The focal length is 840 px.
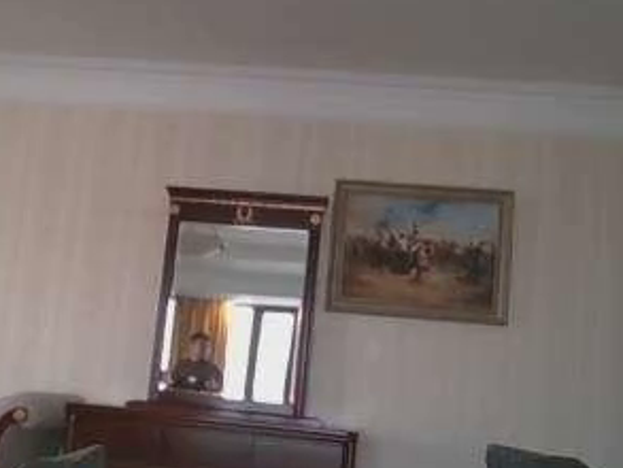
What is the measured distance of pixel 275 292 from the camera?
12.276 feet

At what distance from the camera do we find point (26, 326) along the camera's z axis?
379.3 centimetres

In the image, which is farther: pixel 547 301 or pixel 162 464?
pixel 547 301

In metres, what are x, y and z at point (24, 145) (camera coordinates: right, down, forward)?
(-1.387, -0.426, 3.968)

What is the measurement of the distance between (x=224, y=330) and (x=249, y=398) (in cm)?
32.2

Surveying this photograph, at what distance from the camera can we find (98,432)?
3.211m

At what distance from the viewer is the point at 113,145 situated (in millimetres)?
3951

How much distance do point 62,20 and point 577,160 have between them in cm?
234.4

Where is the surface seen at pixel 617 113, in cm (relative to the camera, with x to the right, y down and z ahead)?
(136.6, -53.6, 388.0)

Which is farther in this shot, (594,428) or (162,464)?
(594,428)

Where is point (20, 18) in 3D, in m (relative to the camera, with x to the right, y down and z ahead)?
(-1.257, -0.930, 3.561)

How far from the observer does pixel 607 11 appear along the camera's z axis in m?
3.166

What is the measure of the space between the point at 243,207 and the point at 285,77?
0.665 metres

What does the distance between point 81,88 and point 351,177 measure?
1374mm

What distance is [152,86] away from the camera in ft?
13.119

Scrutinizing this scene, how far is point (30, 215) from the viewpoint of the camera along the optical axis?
3.897 metres

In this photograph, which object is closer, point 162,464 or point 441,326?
point 162,464

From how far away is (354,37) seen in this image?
3525 millimetres

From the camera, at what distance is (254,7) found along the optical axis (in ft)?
10.896

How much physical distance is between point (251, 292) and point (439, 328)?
842 millimetres

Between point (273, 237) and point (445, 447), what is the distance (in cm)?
118.8
